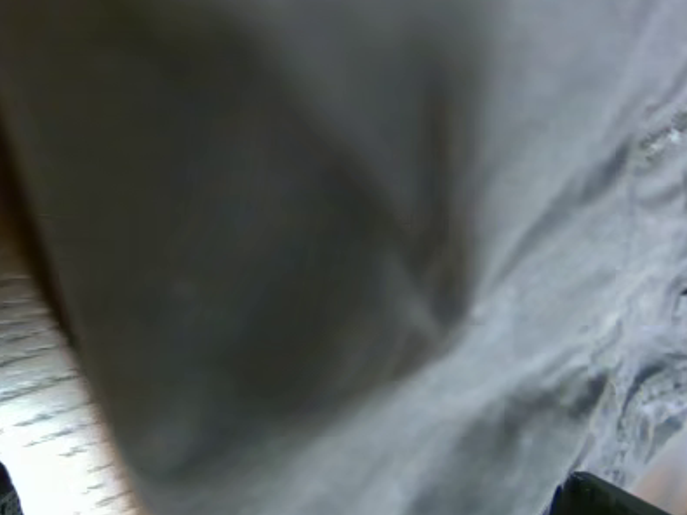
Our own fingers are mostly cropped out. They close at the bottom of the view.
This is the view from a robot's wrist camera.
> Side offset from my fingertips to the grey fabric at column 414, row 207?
31 millimeters right
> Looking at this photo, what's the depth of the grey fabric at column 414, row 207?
135 millimeters
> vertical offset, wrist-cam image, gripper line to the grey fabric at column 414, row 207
34 millimeters up
